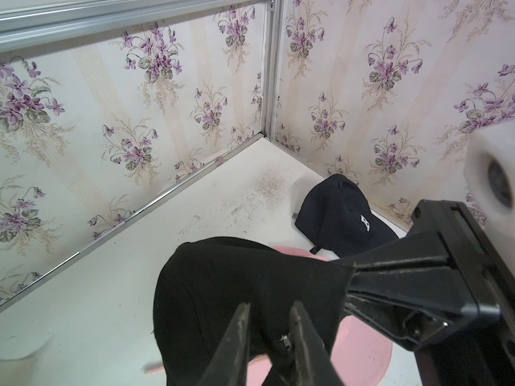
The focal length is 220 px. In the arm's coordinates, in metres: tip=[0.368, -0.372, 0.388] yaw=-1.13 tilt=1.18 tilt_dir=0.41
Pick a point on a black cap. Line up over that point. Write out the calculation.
Black cap: at (338, 223)
Going straight down, the gripper lands at: (254, 370)
Error right in the image ~ 0.176 m
Error up in the image ~ 0.245 m
Image right, in the arm's axes = (cos(yaw), sin(yaw)) = (cos(-1.13), sin(-1.13)) = (0.427, -0.904)
Image up, in the arm's axes = (-sin(yaw), cos(yaw)) = (0.904, 0.427)
Move = error right * image right + error up * image up = 0.176 * (0.427, -0.904) + 0.245 * (0.904, 0.427) = (0.297, -0.054) m
Target = tip + move = (0.368, -0.372) + (0.297, -0.054) = (0.665, -0.426) m
Length of the move = sqrt(0.297**2 + (-0.054)**2) = 0.302 m
Already lined up (within 0.02 m)? 0.302 >= 0.02, so no
